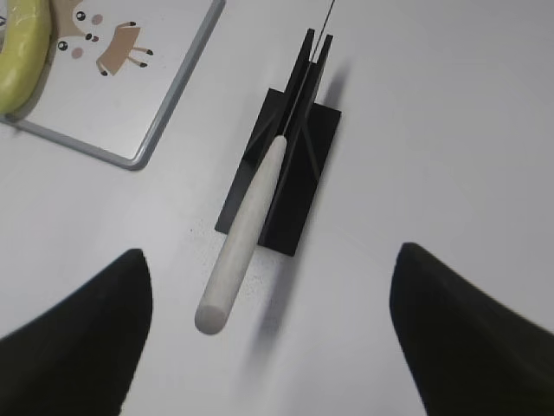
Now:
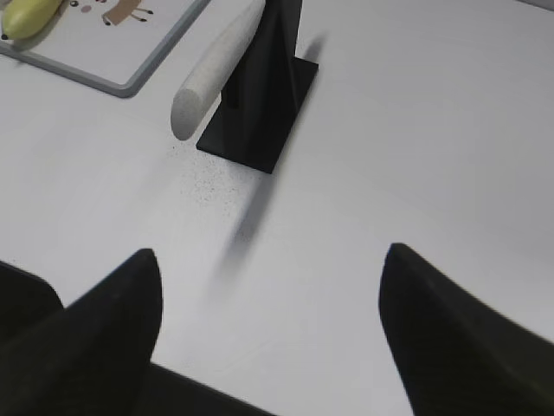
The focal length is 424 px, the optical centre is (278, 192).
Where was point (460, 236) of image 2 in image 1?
hidden
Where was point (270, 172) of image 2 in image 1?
[292, 255]
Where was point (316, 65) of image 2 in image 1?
[338, 113]
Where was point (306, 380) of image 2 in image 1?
out of view
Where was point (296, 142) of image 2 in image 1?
[317, 215]
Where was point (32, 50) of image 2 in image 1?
[27, 118]
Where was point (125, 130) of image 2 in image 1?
[141, 212]
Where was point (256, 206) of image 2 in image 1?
[279, 296]
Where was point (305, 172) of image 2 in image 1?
[327, 252]
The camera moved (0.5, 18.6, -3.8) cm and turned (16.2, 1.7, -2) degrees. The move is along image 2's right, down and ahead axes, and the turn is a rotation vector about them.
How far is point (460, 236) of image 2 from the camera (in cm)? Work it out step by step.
Same point in image 1: hidden, so can't triangulate
Depth by eye ~ 38.3 cm
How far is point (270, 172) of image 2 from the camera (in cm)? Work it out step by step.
Same point in image 1: (292, 255)
Lens distortion: small
With the camera's turn undone = (292, 255) rotated by (-16.2, -1.7, 2) degrees = (275, 387)
Shift in y = 387 - 172 = 215 px
Pixels from centre = 387 - 192 = 195 px
Depth = (focal length * move down - pixels from centre * move ahead) / shift = (424 * 18.6 - 195 * (-3.8)) / 215 = (7886.4 - (-741)) / 215 = 8627.4 / 215 = 40.1 cm
